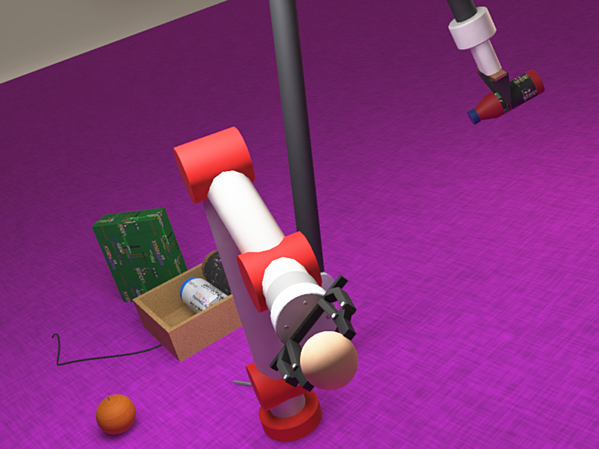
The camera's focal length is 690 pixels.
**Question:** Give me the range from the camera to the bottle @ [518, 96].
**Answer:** Looks like 1.29 meters.

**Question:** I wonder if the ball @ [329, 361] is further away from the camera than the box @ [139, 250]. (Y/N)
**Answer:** N.

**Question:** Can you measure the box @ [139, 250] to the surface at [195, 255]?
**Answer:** Roughly 0.25 meters.

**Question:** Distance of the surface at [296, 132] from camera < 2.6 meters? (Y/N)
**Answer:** Y.

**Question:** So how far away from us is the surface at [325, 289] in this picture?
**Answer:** 1.20 meters or so.

